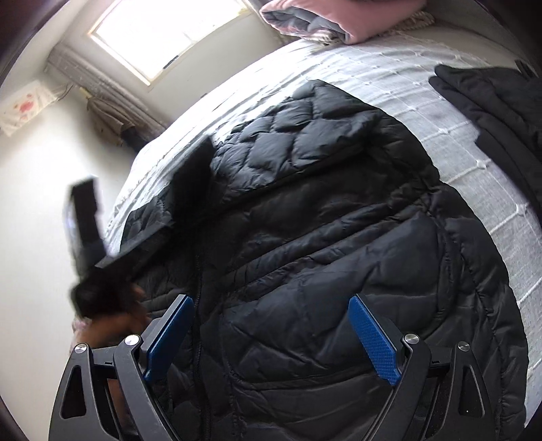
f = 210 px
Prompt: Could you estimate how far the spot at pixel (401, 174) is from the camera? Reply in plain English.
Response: The spot at pixel (401, 174) sits 159 millimeters from the camera.

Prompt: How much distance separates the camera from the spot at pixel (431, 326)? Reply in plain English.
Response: The spot at pixel (431, 326) sits 93 millimeters from the camera.

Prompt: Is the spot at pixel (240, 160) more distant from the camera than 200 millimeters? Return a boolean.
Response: true

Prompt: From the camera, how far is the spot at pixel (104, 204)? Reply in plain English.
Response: The camera depth at the spot at pixel (104, 204) is 1489 millimeters.

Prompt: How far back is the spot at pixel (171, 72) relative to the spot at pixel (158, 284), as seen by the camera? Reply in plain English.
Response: Relative to the camera, the spot at pixel (171, 72) is deeper than the spot at pixel (158, 284) by 1306 millimeters.

